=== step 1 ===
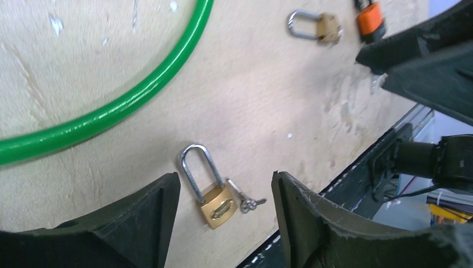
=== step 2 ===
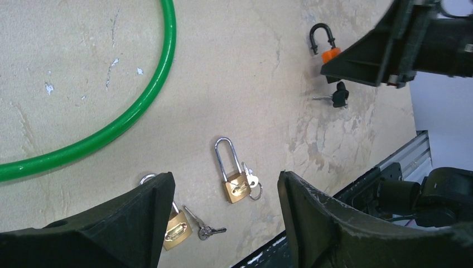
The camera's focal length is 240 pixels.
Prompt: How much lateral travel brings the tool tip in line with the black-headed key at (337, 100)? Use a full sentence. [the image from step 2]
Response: The side offset from the fingertips to the black-headed key at (337, 100) works out to 162 mm right.

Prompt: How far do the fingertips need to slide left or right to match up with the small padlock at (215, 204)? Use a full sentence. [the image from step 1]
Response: The horizontal offset in the image from the tool tip to the small padlock at (215, 204) is 12 mm left.

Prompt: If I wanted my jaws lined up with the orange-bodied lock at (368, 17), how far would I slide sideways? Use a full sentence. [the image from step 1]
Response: Lining my fingers up with the orange-bodied lock at (368, 17) takes a sideways move of 180 mm right.

